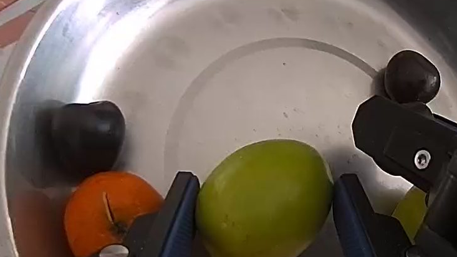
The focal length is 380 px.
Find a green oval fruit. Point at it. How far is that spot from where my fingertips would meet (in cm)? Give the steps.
Where the fingertips would meet: pixel (261, 180), depth ≈ 13.1 cm
Green oval fruit: pixel (264, 203), depth ≈ 10.2 cm
Ahead = object depth - fingertip depth = 10.2 - 13.1 = -2.9 cm
Right of the fingertips ≈ 0.1 cm
Down from the fingertips ≈ -0.1 cm
Distance = √(ahead² + right² + down²) = √((-2.9)² + 0.1² + (-0.1)²) = 2.9 cm
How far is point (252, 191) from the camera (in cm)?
10.3
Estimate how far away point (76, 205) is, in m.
0.11
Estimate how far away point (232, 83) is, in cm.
16.3
